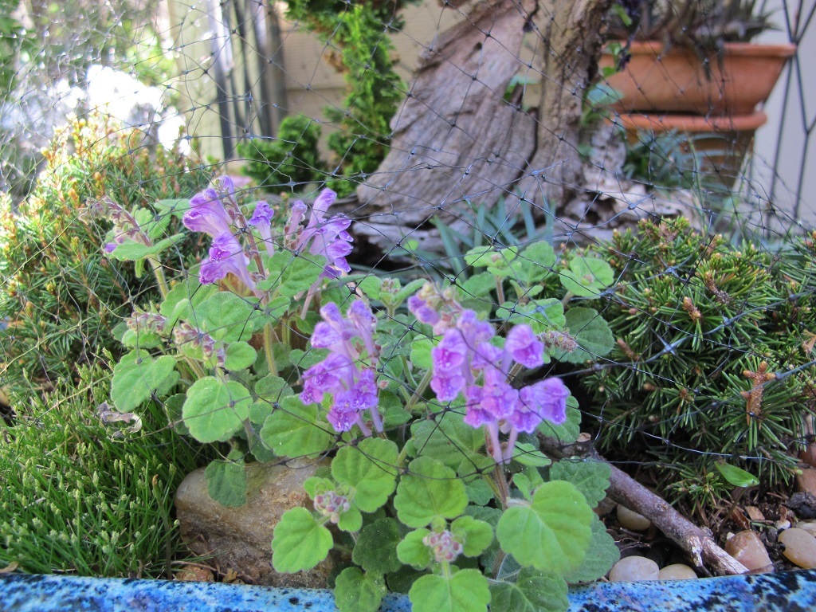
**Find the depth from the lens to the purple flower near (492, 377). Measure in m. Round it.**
0.24 meters

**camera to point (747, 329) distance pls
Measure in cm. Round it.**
35 centimeters

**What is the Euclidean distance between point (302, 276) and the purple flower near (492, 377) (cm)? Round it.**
9 centimeters

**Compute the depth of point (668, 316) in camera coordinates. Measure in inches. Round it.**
14 inches

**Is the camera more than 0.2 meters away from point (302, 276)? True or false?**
True

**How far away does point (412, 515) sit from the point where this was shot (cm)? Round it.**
26 centimeters

